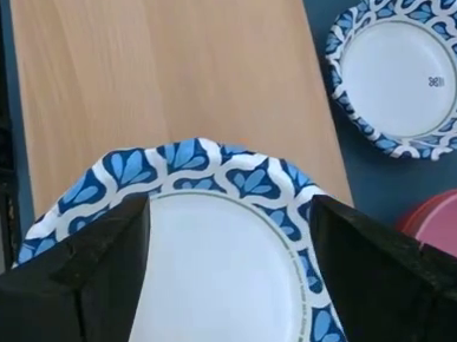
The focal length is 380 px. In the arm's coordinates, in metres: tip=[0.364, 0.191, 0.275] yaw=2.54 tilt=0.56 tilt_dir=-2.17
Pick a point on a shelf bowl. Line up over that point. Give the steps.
Shelf bowl: at (204, 225)
Where the gripper would land: (217, 216)
Gap right in the image ≈ -0.007 m
Gap up in the image ≈ -0.006 m
Image right, in the arm's axes = (cos(yaw), sin(yaw)) = (cos(2.54), sin(2.54)) = (-0.824, 0.566)
Image up, in the arm's axes = (-sin(yaw), cos(yaw)) = (-0.566, -0.824)
Move = gap right * image right + gap up * image up = -0.007 * (-0.824, 0.566) + (-0.006) * (-0.566, -0.824) = (0.009, 0.001) m
Goal = tip + move = (0.364, 0.191) + (0.009, 0.001) = (0.373, 0.192) m
Length of the move = sqrt(0.009^2 + 0.001^2) = 0.009 m
Lined up to begin with (within 0.02 m)? 0.009 < 0.02, so yes
